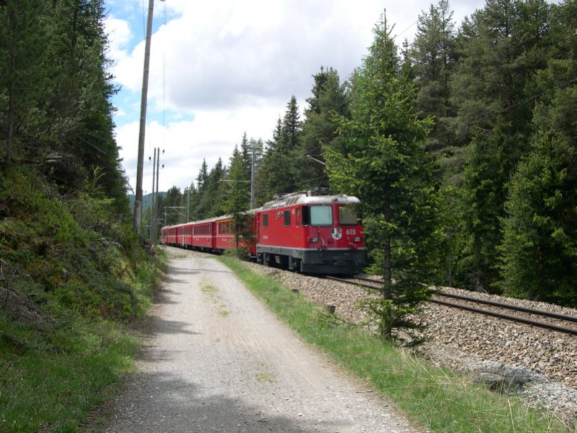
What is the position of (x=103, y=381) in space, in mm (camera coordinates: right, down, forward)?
(-2139, 1906, 5871)

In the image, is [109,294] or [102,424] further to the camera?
[109,294]

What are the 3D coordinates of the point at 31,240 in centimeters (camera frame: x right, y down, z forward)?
(-455, 43, 899)

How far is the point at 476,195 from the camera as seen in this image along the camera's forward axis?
30.5m

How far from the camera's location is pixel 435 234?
28.4 ft

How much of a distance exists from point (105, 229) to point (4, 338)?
29.9ft

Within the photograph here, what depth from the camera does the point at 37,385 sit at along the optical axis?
198 inches

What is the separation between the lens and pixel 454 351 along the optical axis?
9508mm

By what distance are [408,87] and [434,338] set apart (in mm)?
5137

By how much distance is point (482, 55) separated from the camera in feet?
99.8

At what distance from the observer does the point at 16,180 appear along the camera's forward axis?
420 inches

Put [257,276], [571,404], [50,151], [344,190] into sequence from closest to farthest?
[571,404] → [344,190] → [50,151] → [257,276]

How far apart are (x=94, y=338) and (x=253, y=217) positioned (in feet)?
73.5

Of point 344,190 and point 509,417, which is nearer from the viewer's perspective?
point 509,417

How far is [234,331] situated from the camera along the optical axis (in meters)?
10.0

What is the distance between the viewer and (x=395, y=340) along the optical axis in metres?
8.96

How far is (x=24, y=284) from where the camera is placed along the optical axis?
752 centimetres

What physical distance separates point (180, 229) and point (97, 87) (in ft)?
151

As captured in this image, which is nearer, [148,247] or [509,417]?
[509,417]

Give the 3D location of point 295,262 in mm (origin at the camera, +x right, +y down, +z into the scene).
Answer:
(292, 1949, 21609)

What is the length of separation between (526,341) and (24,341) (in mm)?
8561

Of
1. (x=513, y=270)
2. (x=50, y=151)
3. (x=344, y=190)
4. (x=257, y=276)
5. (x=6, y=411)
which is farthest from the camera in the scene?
(x=513, y=270)

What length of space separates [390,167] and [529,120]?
24446 millimetres
